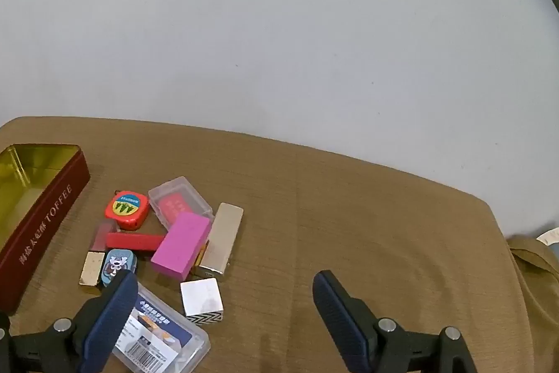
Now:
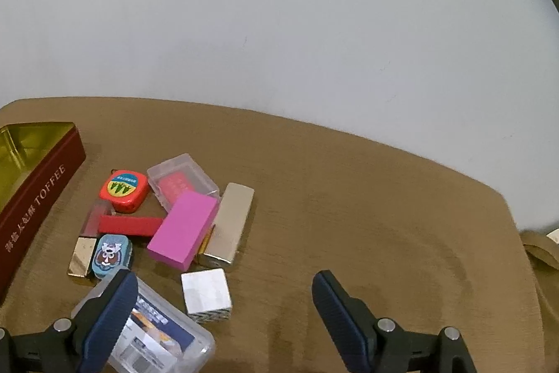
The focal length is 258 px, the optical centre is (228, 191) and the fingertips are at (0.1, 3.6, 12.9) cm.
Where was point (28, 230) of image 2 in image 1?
[40, 245]
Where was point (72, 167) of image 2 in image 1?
[78, 187]
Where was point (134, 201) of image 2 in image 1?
[137, 220]
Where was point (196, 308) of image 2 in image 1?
[193, 311]
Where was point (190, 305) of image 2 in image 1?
[188, 310]
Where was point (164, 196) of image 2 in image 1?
[164, 216]
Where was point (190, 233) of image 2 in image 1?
[187, 248]
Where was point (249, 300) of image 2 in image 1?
[240, 307]
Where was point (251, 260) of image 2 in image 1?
[240, 271]
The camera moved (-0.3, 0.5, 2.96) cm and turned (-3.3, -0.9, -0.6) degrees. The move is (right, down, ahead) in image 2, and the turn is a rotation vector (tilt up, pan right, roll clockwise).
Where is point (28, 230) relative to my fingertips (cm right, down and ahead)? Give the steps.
In image 1: (40, 245)
Lens distortion: too large to triangulate
Estimated depth: about 20.9 cm
Right of the camera: about -21.1 cm
Down from the camera: about 4.1 cm
From the fingertips = (right, down, depth) - fingertips = (-21.1, 4.1, 20.9) - (0.1, 3.6, 12.9) = (-21.2, 0.5, 8.0) cm
Is that point where the fingertips would close? no
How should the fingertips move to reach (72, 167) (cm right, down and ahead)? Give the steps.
In image 1: (78, 187)
Lens distortion: too large to triangulate
Estimated depth: about 28.5 cm
Right of the camera: about -20.0 cm
Down from the camera: about -3.1 cm
From the fingertips = (right, down, depth) - fingertips = (-20.0, -3.1, 28.5) - (0.1, 3.6, 12.9) = (-20.1, -6.7, 15.6) cm
Is that point where the fingertips would close? no
